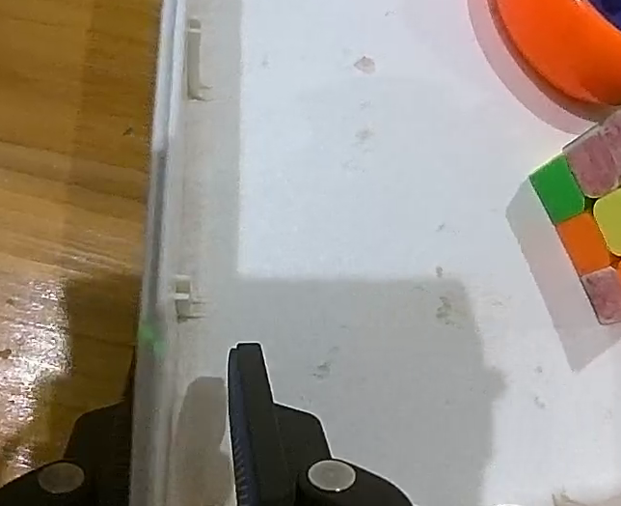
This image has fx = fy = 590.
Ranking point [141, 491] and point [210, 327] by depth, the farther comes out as point [210, 327].
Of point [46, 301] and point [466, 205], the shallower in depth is point [46, 301].
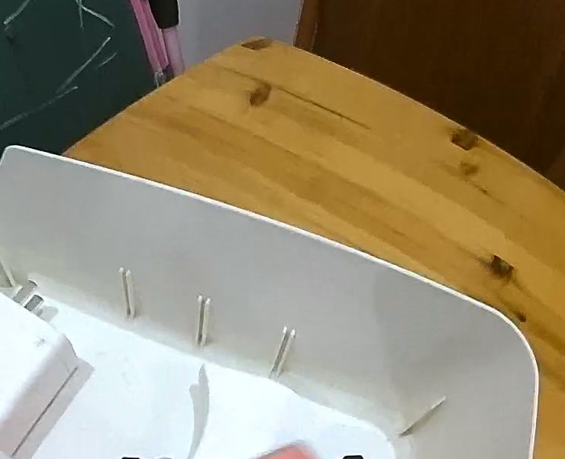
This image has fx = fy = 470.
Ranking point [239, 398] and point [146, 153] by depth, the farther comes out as point [146, 153].
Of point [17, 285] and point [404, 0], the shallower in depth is point [17, 285].
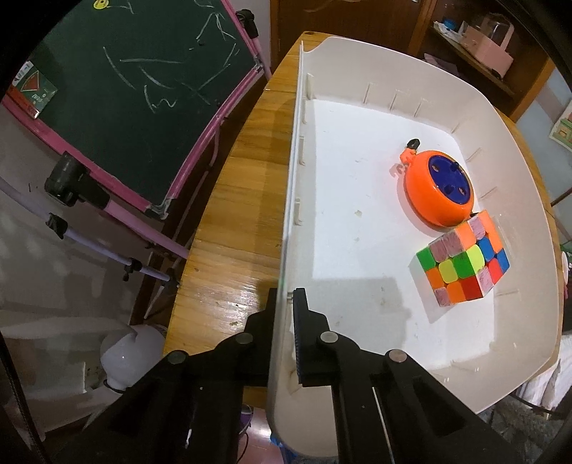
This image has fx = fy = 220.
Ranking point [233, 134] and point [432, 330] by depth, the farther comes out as point [233, 134].
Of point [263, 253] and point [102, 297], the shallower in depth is point [263, 253].
